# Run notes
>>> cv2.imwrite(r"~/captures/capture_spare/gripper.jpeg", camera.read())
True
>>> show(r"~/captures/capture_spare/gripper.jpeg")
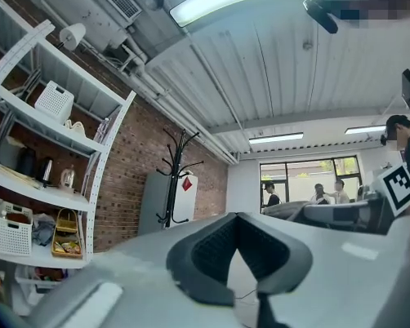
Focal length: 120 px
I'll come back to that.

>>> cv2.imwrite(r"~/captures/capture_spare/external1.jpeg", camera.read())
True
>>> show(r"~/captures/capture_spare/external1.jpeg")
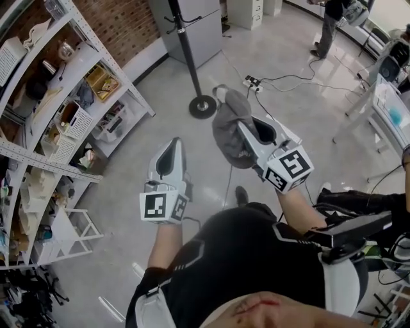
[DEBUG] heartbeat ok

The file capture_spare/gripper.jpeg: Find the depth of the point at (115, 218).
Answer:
I'd estimate 1.35 m.
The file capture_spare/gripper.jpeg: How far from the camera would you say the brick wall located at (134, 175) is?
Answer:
Roughly 1.62 m.
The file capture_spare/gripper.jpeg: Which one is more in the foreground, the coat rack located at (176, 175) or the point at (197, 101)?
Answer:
The coat rack located at (176, 175) is in front.
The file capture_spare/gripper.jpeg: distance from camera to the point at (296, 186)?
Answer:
3.25 m.
